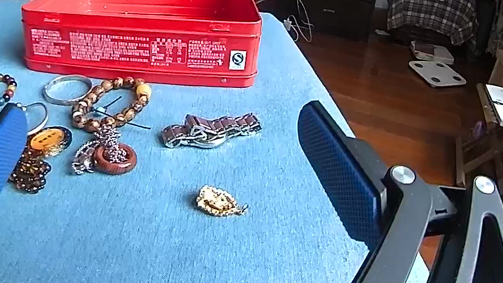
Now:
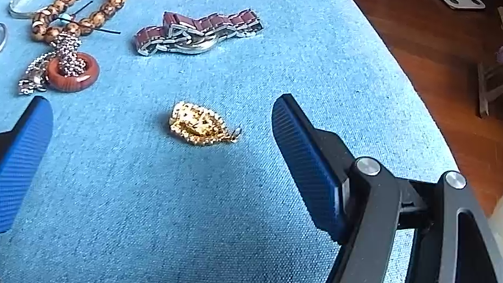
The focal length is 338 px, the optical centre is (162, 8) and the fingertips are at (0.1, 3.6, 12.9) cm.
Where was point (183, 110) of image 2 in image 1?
[206, 191]
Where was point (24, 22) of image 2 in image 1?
[61, 108]
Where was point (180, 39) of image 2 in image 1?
[198, 137]
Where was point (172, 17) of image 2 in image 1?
[193, 119]
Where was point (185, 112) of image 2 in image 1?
[208, 193]
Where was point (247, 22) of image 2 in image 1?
[249, 124]
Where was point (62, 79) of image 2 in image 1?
[109, 164]
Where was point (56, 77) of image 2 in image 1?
[104, 162]
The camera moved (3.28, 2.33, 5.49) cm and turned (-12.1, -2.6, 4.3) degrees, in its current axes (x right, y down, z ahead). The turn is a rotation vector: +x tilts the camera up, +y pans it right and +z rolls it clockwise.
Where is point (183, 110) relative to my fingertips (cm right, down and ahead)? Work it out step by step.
In image 1: (206, 191)
Lens distortion: too large to triangulate
Depth by eye: about 14.3 cm
Right of the camera = (x - centre x) * depth / focal length = (183 - 162) * 14.3 / 338 = 0.9 cm
Down from the camera = (y - centre y) * depth / focal length = (110 - 8) * 14.3 / 338 = 4.3 cm
Offset = (right, down, depth) - fingertips = (0.9, 4.3, 14.3) - (0.1, 3.6, 12.9) = (0.8, 0.7, 1.4) cm
Between the fingers? maybe
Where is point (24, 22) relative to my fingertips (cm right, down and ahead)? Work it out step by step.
In image 1: (61, 108)
Lens distortion: small
Without the rotation = (61, 108) rotated by (12.1, 2.6, -4.3) degrees = (86, 39)
Parallax in x = 86 - 24 = 62 px
Pixels from centre = 86 - 162 = -76 px
Depth = (focal length * move right - pixels from centre * move ahead) / parallax = (338 * 3.28 - (-76) * 5.49) / 62 = (1108.64 - (-417.24)) / 62 = 1525.88 / 62 = 24.6 cm
Right of the camera: about -10.7 cm
Down from the camera: about 1.1 cm
Offset = (right, down, depth) - fingertips = (-10.7, 1.1, 24.6) - (0.1, 3.6, 12.9) = (-10.8, -2.5, 11.7) cm
Between the fingers? no
